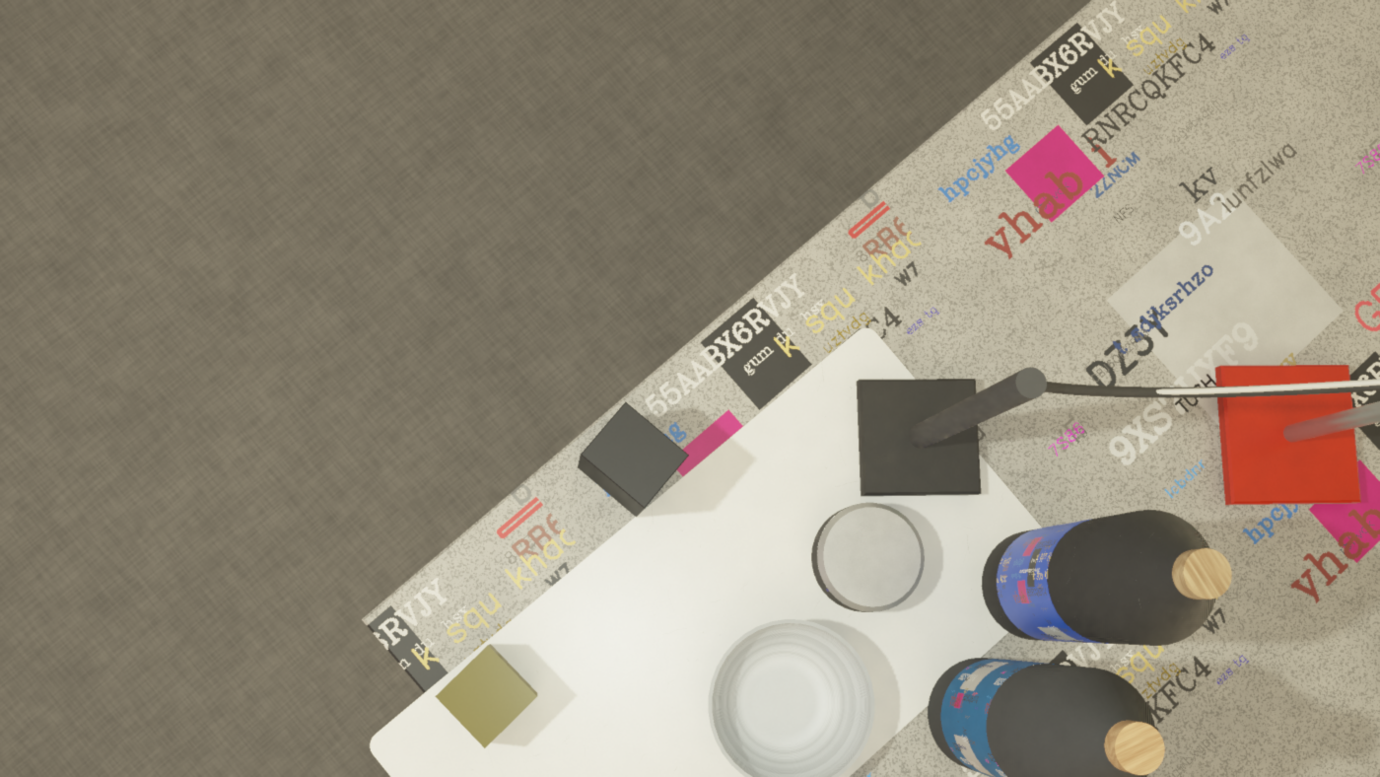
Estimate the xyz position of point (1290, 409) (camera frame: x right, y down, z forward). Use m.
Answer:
(0.497, 0.018, 1.201)

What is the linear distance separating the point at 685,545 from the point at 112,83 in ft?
3.669

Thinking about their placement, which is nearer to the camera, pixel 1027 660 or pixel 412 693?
pixel 1027 660

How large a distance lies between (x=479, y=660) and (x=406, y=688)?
2.387 feet

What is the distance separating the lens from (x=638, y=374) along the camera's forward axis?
72.43 inches

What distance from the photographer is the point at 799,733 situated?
1.131 meters

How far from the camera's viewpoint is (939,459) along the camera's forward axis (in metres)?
1.164

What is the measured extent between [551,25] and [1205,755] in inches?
48.03

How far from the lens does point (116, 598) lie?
1.735 m

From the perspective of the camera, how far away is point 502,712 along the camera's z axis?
106.4cm

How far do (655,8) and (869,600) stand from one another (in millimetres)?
1055

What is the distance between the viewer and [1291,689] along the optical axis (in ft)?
3.874

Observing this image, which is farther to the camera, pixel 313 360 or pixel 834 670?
pixel 313 360

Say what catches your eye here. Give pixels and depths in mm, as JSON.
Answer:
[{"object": "bowl", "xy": [791, 702], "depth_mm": 1134}]

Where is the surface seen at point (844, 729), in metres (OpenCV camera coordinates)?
(0.119, 0.264, 1.124)

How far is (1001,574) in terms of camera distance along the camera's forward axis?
1.117m

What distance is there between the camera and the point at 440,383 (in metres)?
1.813

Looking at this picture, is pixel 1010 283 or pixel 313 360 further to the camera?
pixel 313 360
